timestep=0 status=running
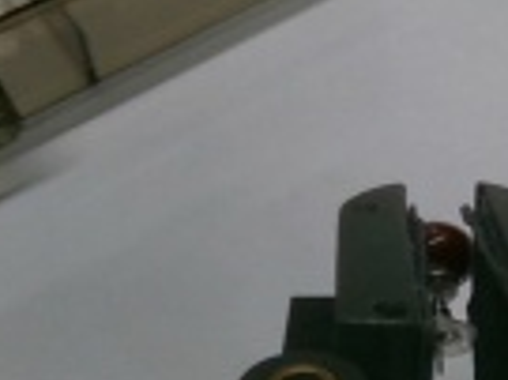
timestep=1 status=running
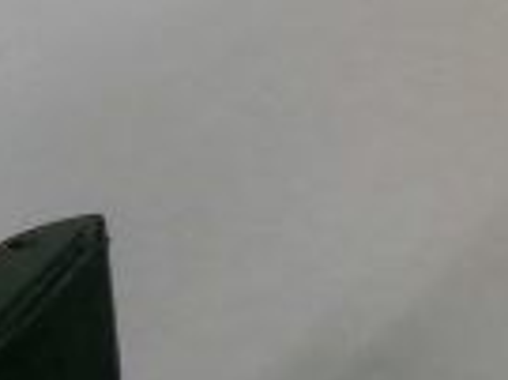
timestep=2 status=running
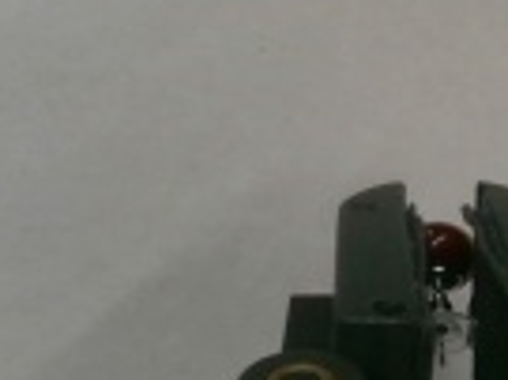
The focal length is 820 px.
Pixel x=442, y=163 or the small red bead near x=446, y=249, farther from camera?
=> pixel x=442, y=163
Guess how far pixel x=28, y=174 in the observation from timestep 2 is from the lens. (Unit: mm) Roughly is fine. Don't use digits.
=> one hundred forty-three millimetres
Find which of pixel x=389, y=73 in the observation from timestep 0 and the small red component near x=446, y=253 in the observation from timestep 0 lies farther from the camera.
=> pixel x=389, y=73 in the observation from timestep 0
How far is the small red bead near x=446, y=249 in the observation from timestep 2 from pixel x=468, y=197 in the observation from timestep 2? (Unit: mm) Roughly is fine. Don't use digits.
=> fifty millimetres
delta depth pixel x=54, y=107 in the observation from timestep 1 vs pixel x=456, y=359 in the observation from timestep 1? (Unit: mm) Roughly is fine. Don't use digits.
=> thirty-six millimetres
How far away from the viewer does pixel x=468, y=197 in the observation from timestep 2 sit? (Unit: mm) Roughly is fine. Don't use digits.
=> one hundred thirty-eight millimetres
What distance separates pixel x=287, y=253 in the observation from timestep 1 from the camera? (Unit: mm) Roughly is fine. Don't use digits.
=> one hundred fifty-five millimetres
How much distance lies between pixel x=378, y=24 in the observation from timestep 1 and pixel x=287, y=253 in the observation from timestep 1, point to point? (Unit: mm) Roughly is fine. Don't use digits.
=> sixty millimetres
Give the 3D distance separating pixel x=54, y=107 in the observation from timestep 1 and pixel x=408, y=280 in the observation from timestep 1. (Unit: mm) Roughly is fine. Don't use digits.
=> eighty-two millimetres
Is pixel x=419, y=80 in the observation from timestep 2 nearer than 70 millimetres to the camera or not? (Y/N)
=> N
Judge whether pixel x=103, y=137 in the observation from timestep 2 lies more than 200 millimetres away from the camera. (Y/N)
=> N
